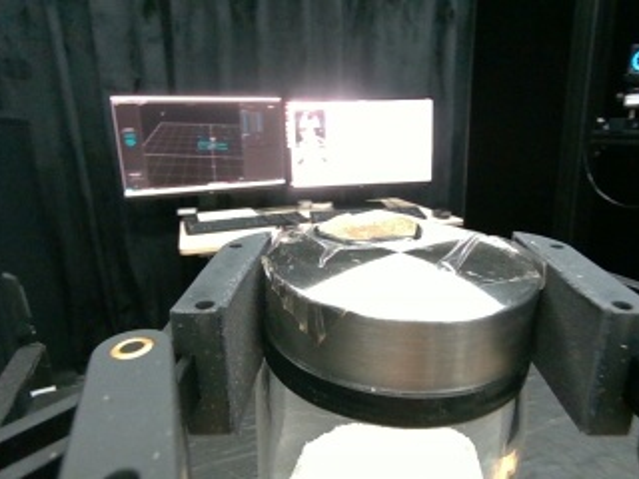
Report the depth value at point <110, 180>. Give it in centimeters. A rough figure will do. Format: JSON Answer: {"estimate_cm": 190}
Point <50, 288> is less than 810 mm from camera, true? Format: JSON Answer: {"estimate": false}
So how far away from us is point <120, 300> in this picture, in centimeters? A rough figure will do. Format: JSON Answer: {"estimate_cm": 201}
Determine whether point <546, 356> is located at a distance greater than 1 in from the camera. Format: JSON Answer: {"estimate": true}
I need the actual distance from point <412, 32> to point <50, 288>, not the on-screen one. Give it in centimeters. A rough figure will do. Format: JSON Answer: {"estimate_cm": 197}
